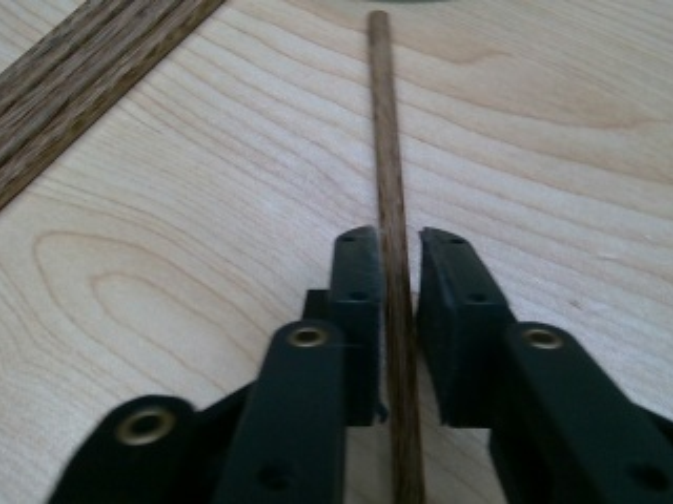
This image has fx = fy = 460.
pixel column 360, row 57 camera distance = 15.0 centimetres.
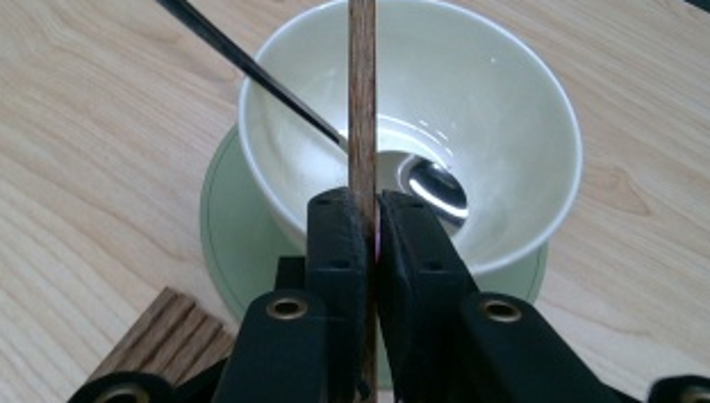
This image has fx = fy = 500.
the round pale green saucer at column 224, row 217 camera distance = 22.0 centimetres.
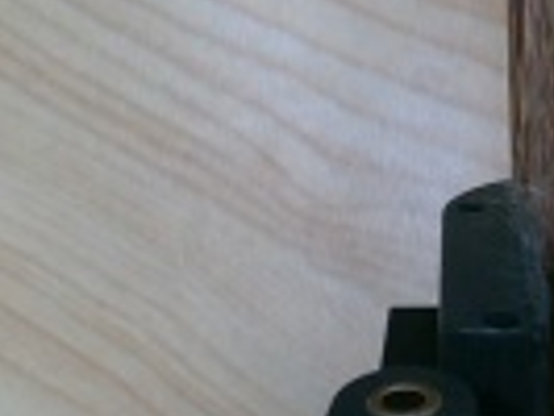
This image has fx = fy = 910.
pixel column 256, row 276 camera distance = 15.3 centimetres.
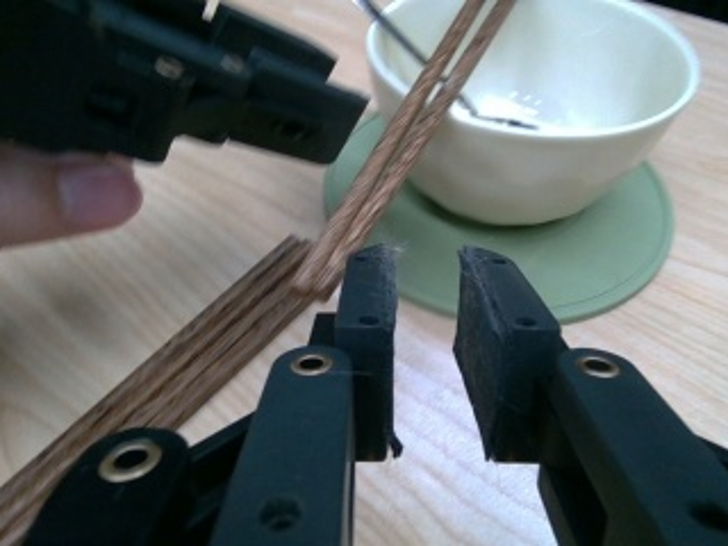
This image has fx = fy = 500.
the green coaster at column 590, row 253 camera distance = 20.3 centimetres.
